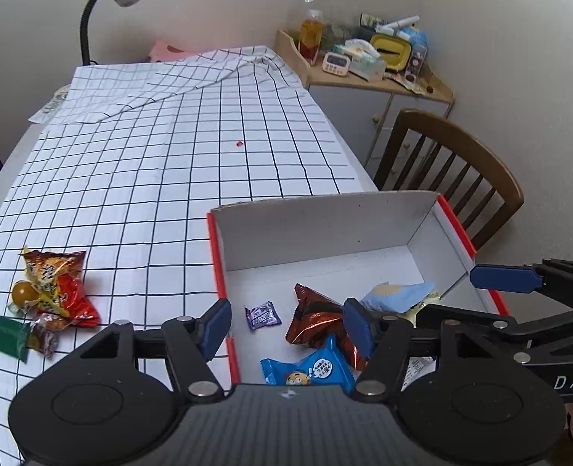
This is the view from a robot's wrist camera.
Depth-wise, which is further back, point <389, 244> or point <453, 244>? point <389, 244>
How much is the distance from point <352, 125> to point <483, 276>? 78.4 cm
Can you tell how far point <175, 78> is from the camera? 65.3 cm
